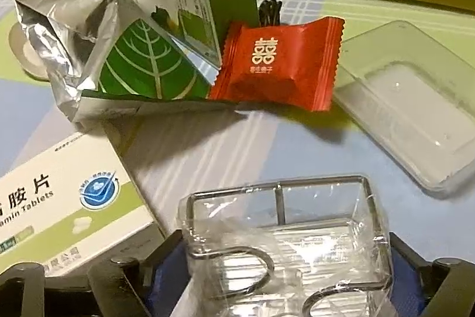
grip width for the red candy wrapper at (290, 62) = 3.8 centimetres
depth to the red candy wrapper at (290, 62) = 20.2 centimetres
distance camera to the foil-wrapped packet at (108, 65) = 19.7 centimetres
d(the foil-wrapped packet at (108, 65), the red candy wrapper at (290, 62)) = 8.8 centimetres
